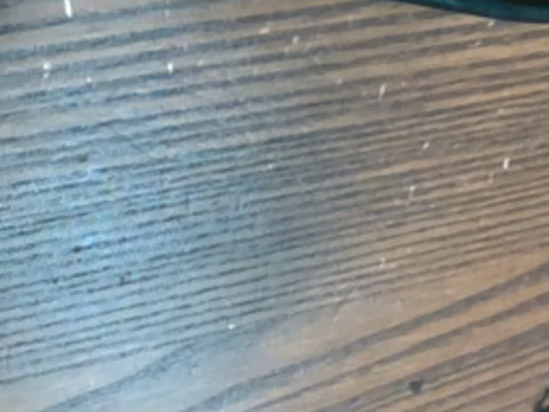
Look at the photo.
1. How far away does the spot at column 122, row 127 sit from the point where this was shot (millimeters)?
118 millimeters
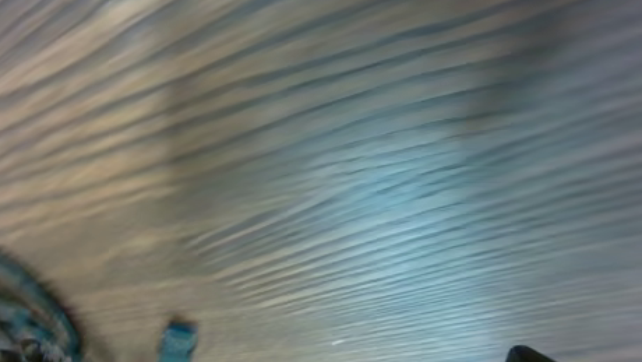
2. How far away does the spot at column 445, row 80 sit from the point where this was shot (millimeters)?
114 millimeters
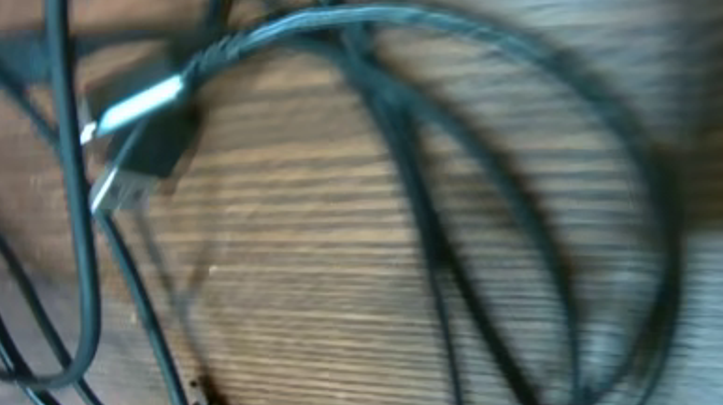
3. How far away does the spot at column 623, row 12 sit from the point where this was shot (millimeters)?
103 millimeters
